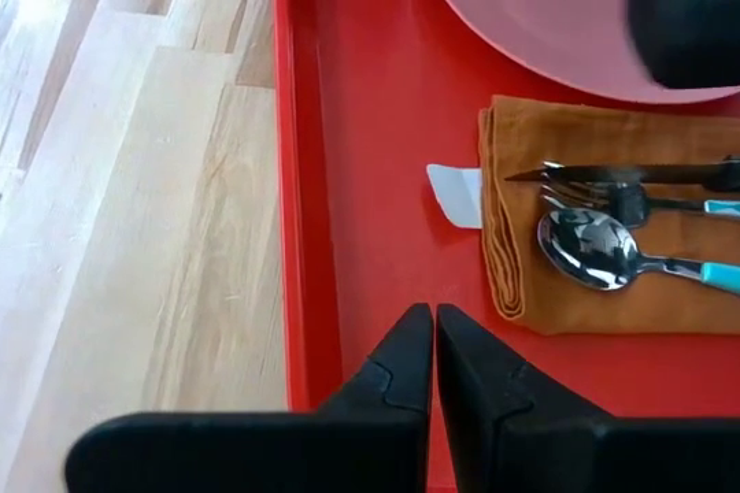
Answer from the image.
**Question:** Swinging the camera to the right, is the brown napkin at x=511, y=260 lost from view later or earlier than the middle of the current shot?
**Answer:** later

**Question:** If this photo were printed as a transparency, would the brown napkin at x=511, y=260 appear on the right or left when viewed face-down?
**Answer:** left

